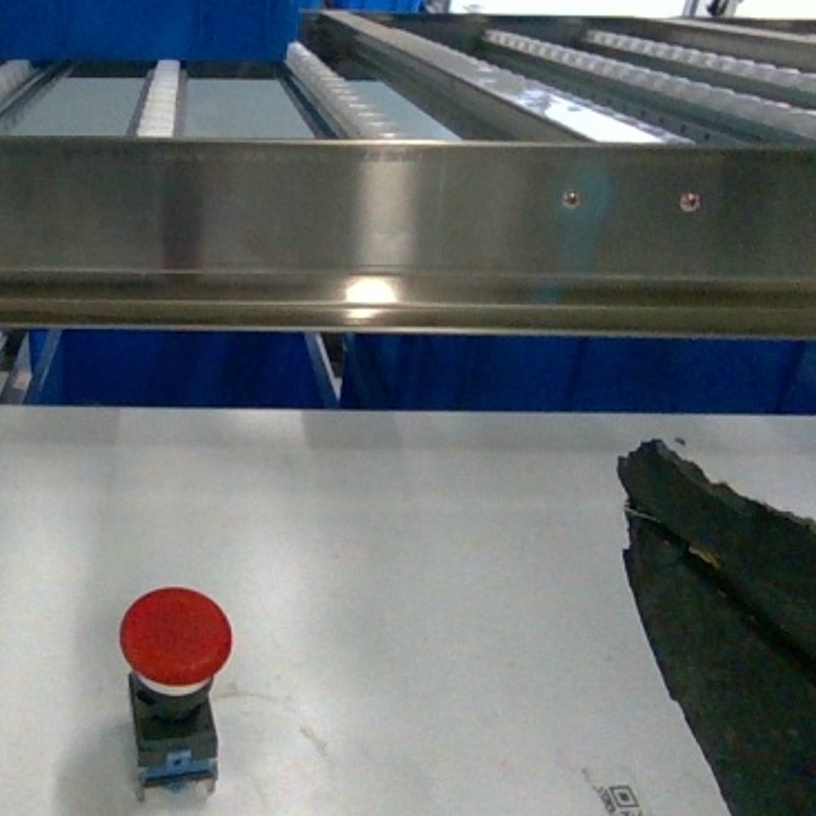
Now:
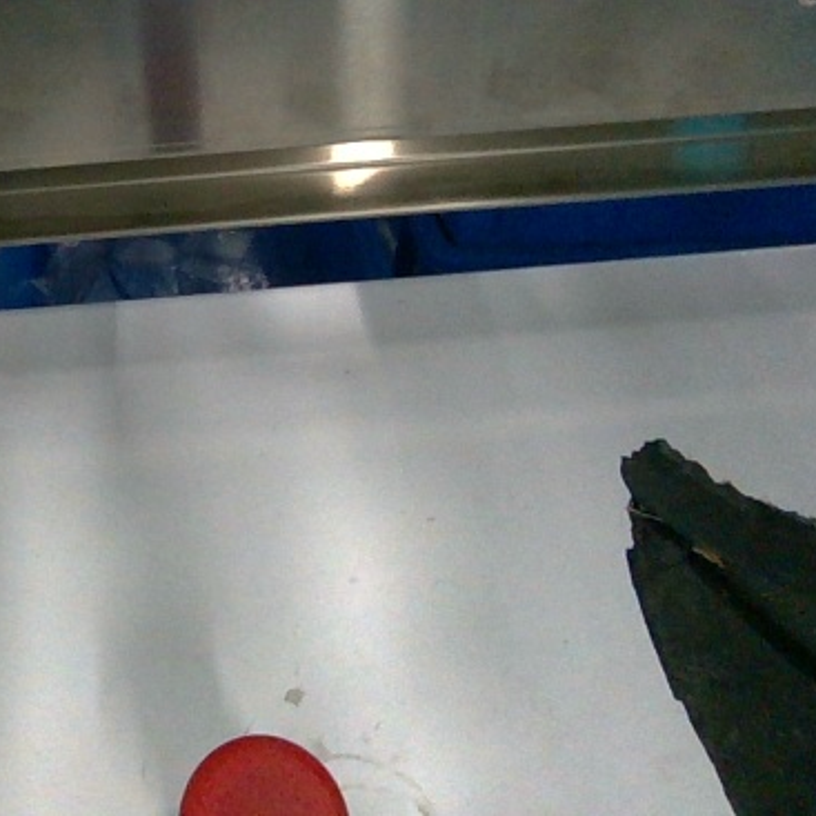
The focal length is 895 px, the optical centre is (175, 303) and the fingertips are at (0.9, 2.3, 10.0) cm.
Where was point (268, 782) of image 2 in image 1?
[176, 613]
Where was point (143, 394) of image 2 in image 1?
[132, 463]
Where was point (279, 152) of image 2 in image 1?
[258, 278]
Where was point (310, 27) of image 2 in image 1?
[289, 196]
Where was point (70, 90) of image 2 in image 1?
[111, 223]
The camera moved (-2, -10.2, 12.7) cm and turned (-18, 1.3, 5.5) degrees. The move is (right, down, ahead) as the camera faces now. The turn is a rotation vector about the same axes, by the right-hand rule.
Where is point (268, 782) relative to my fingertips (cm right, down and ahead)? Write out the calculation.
Match in image 1: (176, 613)
Lens distortion: small
Without the rotation = (176, 613) rotated by (18, -1.3, -5.5) degrees = (171, 320)
Parallax in y = 320 − 782 = -462 px
Pixels from centre = 320 − 303 = 17 px
Depth = (focal length × move down − pixels from centre × move ahead) / parallax = (895 × (-10.2) − 17 × 12.7) / (-462) = (-9129 − 215.9) / (-462) = -9344.9 / (-462) = 20.2 cm
Right of the camera = (x − centre x) × depth / focal length = (268 − 175) × 20.2 / 895 = 2.1 cm
Down from the camera = (y − centre y) × depth / focal length = (782 − 303) × 20.2 / 895 = 10.8 cm
From the fingertips = (right, down, depth) − fingertips = (2.1, 10.8, 20.2) − (0.9, 2.3, 10.0) = (1.2, 8.5, 10.2) cm
Between the fingers? no
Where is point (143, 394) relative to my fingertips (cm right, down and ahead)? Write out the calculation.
Match in image 1: (132, 463)
Lens distortion: small
Without the rotation = (132, 463) rotated by (18, -1.3, -5.5) degrees = (114, 184)
Parallax in y = 184 − 394 = -210 px
Pixels from centre = 184 − 303 = -119 px
Depth = (focal length × move down − pixels from centre × move ahead) / parallax = (895 × (-10.2) − (-119) × 12.7) / (-210) = (-9129 − (-1511.3)) / (-210) = -7617.7 / (-210) = 36.3 cm
Right of the camera = (x − centre x) × depth / focal length = (143 − 175) × 36.3 / 895 = -1.3 cm
Down from the camera = (y − centre y) × depth / focal length = (394 − 303) × 36.3 / 895 = 3.7 cm
From the fingertips = (right, down, depth) − fingertips = (-1.3, 3.7, 36.3) − (0.9, 2.3, 10.0) = (-2.2, 1.4, 26.3) cm
Between the fingers? no
